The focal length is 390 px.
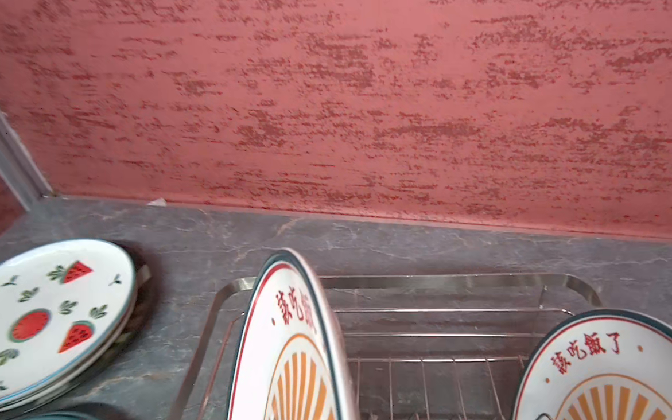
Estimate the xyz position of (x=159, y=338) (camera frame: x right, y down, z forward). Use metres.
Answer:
(-0.195, 0.135, 0.433)

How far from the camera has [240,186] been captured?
1.986ft

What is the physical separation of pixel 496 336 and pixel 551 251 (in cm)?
15.2

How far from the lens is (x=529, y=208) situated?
0.510 metres

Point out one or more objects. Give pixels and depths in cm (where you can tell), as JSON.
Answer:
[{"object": "orange sunburst plate", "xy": [289, 414], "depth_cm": 16.6}, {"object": "dish rack", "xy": [408, 284]}, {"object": "watermelon plate", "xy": [20, 325], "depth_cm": 42.6}]

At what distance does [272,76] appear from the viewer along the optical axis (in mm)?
484

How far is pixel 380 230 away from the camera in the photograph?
53.0 cm

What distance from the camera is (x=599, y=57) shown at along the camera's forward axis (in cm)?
38.9

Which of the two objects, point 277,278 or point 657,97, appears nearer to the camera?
point 277,278

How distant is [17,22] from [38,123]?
14.6cm

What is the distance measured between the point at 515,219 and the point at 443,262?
0.445 feet

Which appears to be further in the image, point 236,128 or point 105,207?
point 105,207

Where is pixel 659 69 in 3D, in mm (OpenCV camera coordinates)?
(327, -131, 383)

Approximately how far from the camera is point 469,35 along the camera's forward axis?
406 mm

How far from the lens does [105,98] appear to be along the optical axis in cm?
56.5

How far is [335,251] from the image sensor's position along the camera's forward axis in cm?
51.0

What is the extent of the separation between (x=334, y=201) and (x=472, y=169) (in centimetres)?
20.0
